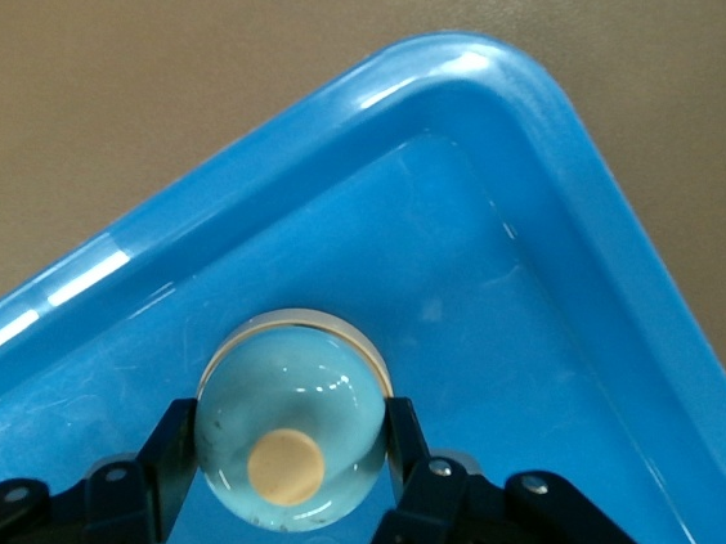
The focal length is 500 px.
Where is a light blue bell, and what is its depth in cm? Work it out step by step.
Pixel: (288, 437)
Edge pixels: (197, 412), (382, 427)
Apparent size = sqrt((382 - 197)^2 + (427 - 412)^2) = 186 px
Real size: about 5.2 cm
Depth = focal length * real size / apparent size = 500 * 5.2 / 186 = 14.0 cm
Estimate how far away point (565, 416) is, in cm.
16.9
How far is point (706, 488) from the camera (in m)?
0.148
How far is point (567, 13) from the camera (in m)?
0.158
